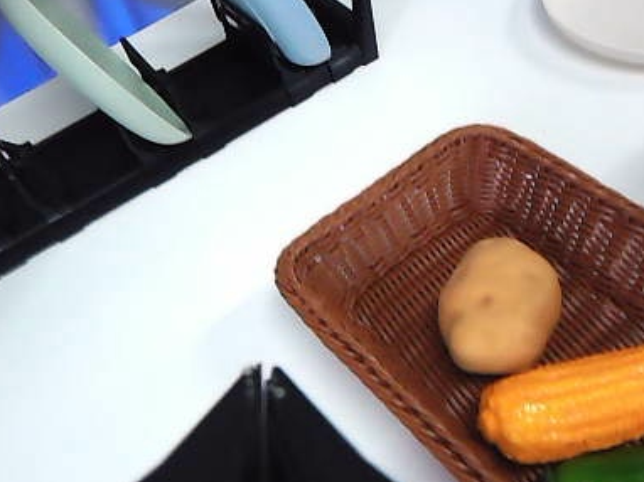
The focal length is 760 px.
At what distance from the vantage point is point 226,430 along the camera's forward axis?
103 mm

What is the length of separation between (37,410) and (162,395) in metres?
0.090

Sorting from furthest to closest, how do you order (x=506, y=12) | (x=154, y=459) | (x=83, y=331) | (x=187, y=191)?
(x=506, y=12) > (x=187, y=191) > (x=83, y=331) > (x=154, y=459)

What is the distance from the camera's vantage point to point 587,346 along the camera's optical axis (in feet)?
1.540

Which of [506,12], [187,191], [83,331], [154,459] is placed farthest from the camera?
[506,12]

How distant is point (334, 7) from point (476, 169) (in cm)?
24.3

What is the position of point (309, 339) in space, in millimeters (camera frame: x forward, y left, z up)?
(523, 9, -67)

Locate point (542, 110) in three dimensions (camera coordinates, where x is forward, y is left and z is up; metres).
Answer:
(0.626, -0.174, 0.104)

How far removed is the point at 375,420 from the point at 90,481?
18.5cm

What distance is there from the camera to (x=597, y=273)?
1.625 ft

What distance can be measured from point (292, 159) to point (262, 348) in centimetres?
18.2

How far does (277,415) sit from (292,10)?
509 mm

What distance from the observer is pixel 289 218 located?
596mm

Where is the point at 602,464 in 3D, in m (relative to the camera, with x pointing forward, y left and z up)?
(0.394, -0.138, -0.111)

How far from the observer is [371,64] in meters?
0.698

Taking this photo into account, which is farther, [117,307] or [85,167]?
[85,167]

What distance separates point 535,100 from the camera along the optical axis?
2.082 ft

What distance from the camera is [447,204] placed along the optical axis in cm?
54.5

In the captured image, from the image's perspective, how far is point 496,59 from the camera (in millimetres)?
674

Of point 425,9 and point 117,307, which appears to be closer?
point 117,307

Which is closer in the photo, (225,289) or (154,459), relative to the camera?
(154,459)

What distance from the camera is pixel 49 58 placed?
521 mm

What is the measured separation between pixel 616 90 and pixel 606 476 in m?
0.347
